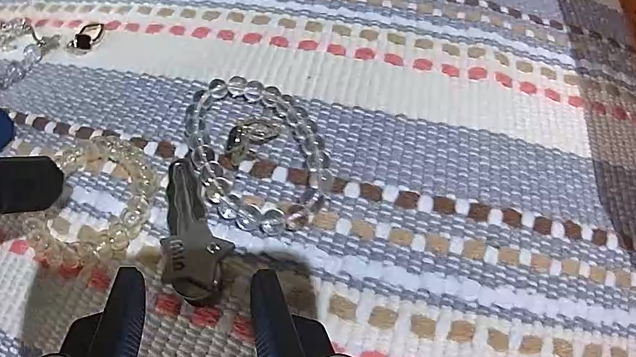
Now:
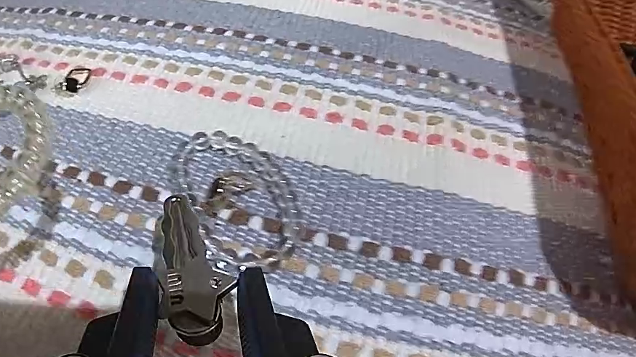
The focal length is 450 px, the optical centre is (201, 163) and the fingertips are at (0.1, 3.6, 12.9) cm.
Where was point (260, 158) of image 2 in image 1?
[283, 103]
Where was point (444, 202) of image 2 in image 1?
[490, 143]
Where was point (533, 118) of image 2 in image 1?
[583, 48]
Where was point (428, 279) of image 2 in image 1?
[475, 233]
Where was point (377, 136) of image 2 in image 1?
[413, 71]
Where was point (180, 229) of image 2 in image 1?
[184, 193]
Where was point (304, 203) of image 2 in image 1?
[334, 149]
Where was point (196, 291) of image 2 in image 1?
[196, 258]
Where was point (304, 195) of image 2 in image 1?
[333, 141]
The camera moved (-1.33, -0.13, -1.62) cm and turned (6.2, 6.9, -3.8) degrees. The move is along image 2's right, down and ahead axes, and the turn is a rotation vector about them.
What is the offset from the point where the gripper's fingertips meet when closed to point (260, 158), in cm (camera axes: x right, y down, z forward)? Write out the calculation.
In image 1: (283, 103)
Lens distortion: small
With the camera's turn undone = (283, 103) rotated by (-6.2, -6.9, 3.8) degrees = (230, 156)
Parallax in x = 230 − 260 = -30 px
Pixels from centre = 230 − 201 = 29 px
Depth = (focal length × move right − pixels from centre × move ahead) ÷ parallax = (450 × (-1.33) − 29 × (-1.62)) ÷ (-30) = (-598.5 − (-46.98)) ÷ (-30) = -551.52 ÷ (-30) = 18.4 cm
Right of the camera = (x − centre x) × depth ÷ focal length = (260 − 201) × 18.4 ÷ 450 = 2.4 cm
Down from the camera = (y − centre y) × depth ÷ focal length = (158 − 163) × 18.4 ÷ 450 = -0.2 cm
Offset = (right, down, depth) − fingertips = (2.4, -0.2, 18.4) − (0.1, 3.6, 12.9) = (2.3, -3.8, 5.5) cm
Between the fingers? no
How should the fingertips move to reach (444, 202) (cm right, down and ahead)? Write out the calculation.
In image 1: (490, 143)
Lens distortion: too large to triangulate
Depth ≈ 17.1 cm
Right of the camera ≈ 10.3 cm
Down from the camera ≈ 1.7 cm
Offset = (right, down, depth) − fingertips = (10.3, 1.7, 17.1) − (0.1, 3.6, 12.9) = (10.2, -1.9, 4.2) cm
Between the fingers? no
